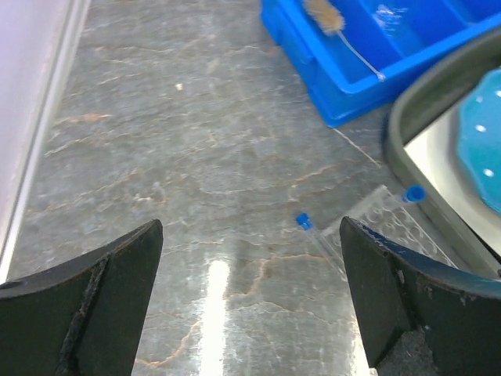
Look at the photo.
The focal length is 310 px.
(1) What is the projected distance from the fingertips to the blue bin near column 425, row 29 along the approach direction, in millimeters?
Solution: 310 millimeters
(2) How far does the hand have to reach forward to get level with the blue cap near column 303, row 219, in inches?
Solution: 4 inches
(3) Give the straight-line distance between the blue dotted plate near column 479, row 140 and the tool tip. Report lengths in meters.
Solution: 0.29 meters
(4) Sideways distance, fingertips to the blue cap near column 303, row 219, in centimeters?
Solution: Right by 5 centimeters
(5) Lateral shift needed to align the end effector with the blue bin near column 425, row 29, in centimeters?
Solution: Right by 21 centimeters
